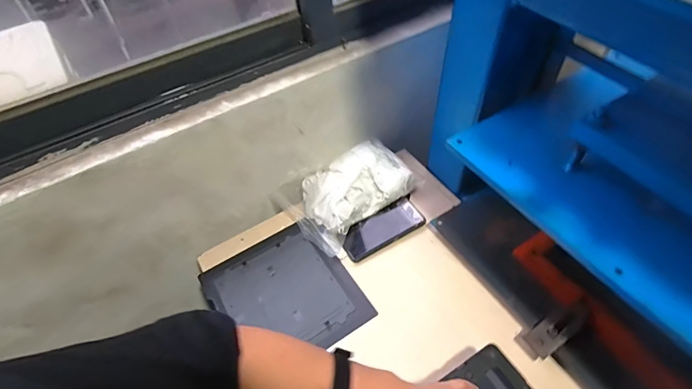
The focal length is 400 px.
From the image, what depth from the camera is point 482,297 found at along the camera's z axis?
2.114 ft

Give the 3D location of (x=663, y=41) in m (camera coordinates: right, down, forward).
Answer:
(0.404, -0.195, 0.503)

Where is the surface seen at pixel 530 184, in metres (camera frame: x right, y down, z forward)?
(0.237, -0.012, 0.509)

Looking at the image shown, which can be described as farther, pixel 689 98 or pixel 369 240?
pixel 369 240

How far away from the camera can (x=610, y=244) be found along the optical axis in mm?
452

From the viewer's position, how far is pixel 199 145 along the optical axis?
24.01 inches

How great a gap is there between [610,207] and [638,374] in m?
0.239

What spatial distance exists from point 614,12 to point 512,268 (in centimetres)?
39.0

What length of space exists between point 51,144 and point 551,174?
2.185 feet

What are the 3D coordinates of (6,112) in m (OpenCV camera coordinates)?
(-0.432, -0.105, 0.502)

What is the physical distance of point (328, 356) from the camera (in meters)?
0.400

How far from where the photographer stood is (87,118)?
54.7 centimetres

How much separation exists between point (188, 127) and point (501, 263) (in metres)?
0.545

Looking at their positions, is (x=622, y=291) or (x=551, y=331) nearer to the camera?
(x=622, y=291)

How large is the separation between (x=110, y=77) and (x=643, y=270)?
2.324 feet

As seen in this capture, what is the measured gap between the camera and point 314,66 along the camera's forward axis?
0.662m

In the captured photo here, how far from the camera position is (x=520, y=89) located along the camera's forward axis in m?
0.626

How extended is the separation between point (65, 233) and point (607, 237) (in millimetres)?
716

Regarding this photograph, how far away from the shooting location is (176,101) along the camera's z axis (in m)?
0.589

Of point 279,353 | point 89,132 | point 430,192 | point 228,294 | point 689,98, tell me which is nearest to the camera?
point 279,353

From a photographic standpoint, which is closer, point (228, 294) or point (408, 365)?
point (408, 365)

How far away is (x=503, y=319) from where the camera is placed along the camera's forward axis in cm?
61.9

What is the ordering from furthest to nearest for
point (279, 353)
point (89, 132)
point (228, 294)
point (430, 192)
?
point (430, 192)
point (228, 294)
point (89, 132)
point (279, 353)
